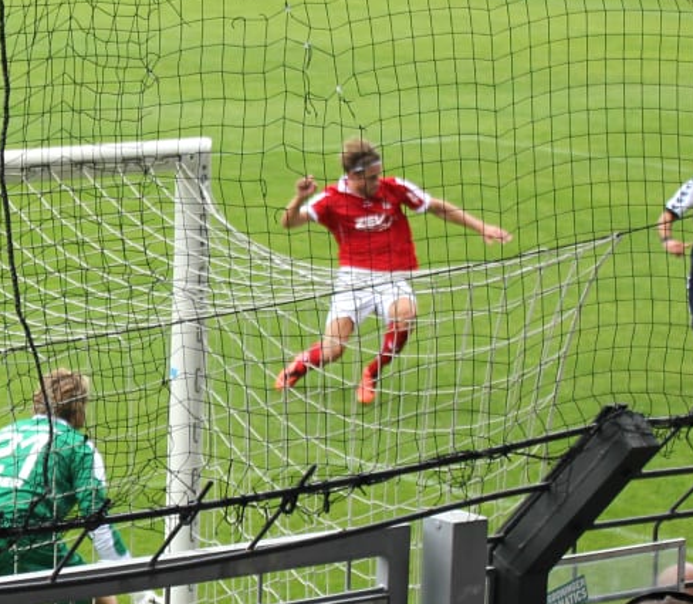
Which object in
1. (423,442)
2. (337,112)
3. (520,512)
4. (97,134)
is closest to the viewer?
(520,512)

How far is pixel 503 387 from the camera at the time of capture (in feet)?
45.6

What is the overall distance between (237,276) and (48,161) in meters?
3.13

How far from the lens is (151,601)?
8.73 m

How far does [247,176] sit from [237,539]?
13.8m

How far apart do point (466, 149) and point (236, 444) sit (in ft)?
49.6

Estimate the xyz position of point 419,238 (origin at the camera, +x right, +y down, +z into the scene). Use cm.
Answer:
(55, -48, 2325)

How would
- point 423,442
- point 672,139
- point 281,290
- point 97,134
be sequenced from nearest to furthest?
point 423,442
point 281,290
point 97,134
point 672,139

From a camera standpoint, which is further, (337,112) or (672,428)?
(337,112)

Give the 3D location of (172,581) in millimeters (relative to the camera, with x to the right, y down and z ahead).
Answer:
(-340, 547, 6095)

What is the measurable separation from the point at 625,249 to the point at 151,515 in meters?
14.7

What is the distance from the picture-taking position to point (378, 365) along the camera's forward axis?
14379 mm

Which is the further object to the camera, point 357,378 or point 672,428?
point 357,378

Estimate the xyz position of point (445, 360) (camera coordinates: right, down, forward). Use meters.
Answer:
(0.56, 0.33, 17.76)

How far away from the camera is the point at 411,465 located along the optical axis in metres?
6.99

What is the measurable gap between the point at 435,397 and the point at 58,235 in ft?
8.16

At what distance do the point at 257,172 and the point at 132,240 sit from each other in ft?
36.5

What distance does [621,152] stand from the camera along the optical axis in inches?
1155

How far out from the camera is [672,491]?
52.2ft

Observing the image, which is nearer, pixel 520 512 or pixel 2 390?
pixel 520 512

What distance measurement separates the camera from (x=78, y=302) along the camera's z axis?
14.2 metres

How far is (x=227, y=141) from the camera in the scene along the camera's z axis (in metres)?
25.2

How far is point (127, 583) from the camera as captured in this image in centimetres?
602
